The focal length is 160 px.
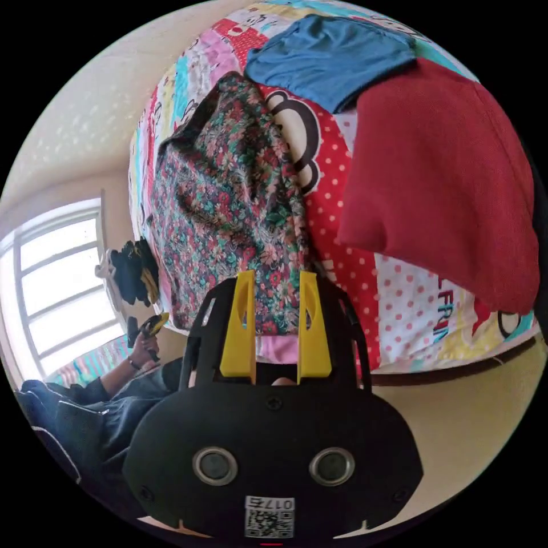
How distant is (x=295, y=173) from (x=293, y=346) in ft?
0.763

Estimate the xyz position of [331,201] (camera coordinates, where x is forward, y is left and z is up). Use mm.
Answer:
(149, -61, 83)

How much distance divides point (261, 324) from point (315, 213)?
0.170 m

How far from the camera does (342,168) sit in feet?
0.435

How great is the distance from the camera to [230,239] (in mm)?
226

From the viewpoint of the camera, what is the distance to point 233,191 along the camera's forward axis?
0.203m

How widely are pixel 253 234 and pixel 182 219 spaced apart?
0.695 feet

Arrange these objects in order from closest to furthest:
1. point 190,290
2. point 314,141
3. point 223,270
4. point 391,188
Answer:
point 391,188 → point 314,141 → point 223,270 → point 190,290

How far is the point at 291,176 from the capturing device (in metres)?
0.158

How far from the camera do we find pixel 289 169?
15.8cm

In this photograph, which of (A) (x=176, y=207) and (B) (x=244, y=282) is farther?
(A) (x=176, y=207)

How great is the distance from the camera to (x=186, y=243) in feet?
1.063

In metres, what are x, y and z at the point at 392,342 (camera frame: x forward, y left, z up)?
(0.142, -0.134, -0.069)

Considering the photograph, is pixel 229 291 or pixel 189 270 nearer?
pixel 229 291

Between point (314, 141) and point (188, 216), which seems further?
point (188, 216)

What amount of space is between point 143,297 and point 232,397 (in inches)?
33.64

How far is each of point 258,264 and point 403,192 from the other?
0.176 m

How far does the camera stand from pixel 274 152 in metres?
0.161

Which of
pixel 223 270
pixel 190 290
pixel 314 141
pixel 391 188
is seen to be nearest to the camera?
pixel 391 188

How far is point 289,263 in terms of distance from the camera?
0.578 feet

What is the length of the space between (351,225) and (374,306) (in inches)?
3.50

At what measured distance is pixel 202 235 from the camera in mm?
269

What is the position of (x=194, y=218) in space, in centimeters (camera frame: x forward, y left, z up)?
(27.2, 15.0, 11.8)
